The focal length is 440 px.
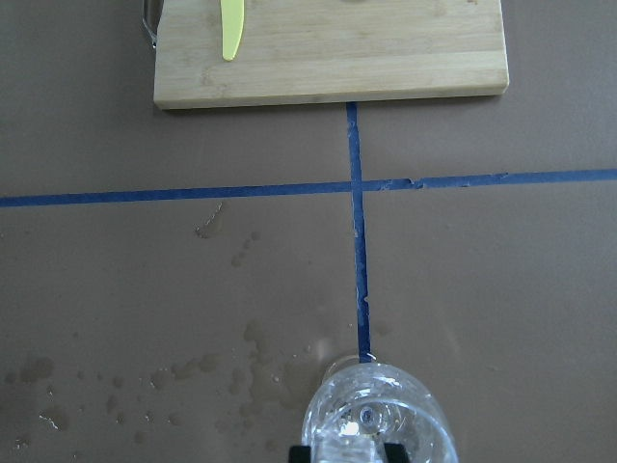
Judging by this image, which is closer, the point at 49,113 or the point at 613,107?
the point at 613,107

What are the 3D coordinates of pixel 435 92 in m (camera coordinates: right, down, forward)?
(0.118, -0.128, 0.414)

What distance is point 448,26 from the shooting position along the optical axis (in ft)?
1.395

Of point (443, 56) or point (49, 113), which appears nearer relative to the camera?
point (443, 56)

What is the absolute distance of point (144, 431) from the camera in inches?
15.39

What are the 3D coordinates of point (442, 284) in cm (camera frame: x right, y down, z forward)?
(12.0, 4.8, 39.7)

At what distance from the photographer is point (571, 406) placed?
1.218 feet

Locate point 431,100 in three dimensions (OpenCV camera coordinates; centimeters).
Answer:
(11.8, -12.4, 42.8)

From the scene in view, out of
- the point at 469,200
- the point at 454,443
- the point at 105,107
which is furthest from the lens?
the point at 105,107

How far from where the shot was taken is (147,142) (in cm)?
44.2

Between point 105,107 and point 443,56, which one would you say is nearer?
point 443,56

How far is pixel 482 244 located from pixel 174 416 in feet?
1.032

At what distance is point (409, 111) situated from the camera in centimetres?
42.8

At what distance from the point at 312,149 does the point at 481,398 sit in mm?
268

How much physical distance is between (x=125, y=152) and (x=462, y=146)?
327mm

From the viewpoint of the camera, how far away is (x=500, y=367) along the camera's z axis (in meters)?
0.381

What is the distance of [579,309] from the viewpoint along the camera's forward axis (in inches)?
15.18

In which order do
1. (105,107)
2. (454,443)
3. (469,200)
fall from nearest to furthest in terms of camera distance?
(454,443) < (469,200) < (105,107)

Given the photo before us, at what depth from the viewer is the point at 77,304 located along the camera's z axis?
0.417m

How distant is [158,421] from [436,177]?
0.333 meters

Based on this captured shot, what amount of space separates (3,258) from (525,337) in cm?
49.1

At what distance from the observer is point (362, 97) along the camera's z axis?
41.9 cm

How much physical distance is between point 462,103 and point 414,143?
61 mm
